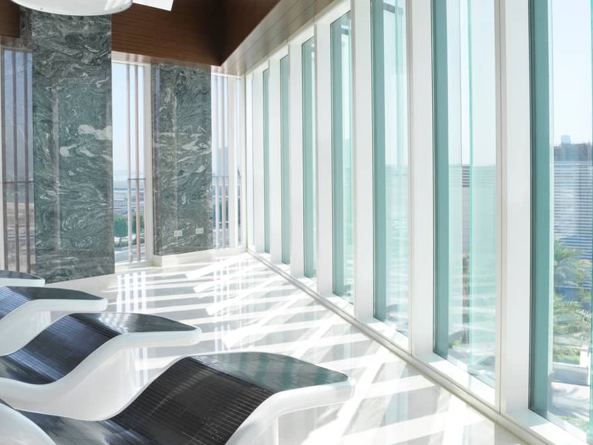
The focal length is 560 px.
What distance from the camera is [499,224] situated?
3115 millimetres

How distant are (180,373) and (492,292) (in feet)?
6.75

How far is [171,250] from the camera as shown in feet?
28.8

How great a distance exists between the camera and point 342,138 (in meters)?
5.91

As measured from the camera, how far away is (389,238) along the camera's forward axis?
198 inches

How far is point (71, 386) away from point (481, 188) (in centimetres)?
266

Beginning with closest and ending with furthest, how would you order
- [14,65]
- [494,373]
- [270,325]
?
[494,373] → [270,325] → [14,65]

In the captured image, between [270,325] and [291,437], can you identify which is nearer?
[291,437]

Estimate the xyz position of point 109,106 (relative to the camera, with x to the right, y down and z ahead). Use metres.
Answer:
(-2.39, -1.49, 7.14)

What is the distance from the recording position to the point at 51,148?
22.0 ft

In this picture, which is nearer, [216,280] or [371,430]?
[371,430]

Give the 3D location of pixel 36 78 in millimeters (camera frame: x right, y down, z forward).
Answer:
(-3055, -1690, 6538)

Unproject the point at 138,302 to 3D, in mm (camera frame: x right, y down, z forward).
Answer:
(-1727, 873, 6136)

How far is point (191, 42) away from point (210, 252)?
3.30 metres

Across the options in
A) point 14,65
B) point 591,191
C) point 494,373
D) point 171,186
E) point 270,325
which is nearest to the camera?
point 591,191

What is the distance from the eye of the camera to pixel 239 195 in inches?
388

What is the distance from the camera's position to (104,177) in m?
7.13

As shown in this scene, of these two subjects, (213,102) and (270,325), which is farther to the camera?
(213,102)

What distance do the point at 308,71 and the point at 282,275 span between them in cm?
271

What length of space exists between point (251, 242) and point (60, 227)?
3.61 m

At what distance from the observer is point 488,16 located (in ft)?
11.5

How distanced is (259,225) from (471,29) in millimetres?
6004

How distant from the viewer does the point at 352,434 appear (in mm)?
2995
